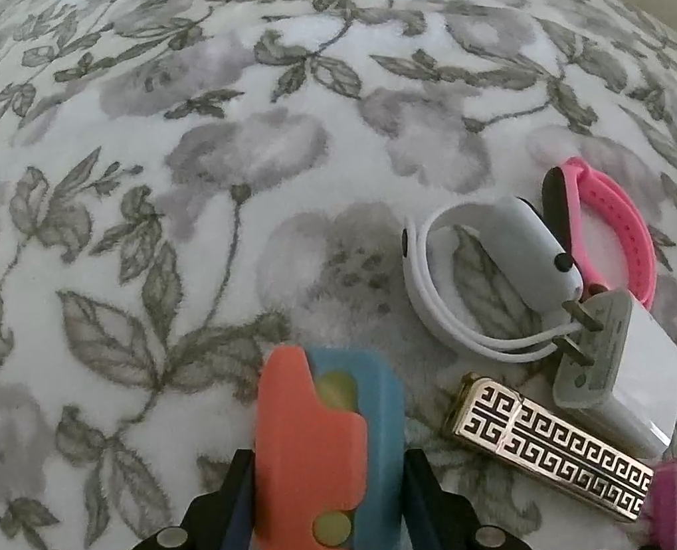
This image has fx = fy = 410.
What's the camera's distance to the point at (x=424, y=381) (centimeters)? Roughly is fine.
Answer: 12 centimeters
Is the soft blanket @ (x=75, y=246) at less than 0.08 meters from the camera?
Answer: nope
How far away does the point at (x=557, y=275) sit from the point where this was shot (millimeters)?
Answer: 109 millimeters
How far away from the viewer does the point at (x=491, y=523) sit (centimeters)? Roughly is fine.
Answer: 11 centimeters
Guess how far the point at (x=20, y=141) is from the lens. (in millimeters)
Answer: 169 millimeters
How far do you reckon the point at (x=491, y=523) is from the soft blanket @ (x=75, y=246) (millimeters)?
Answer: 189 millimeters
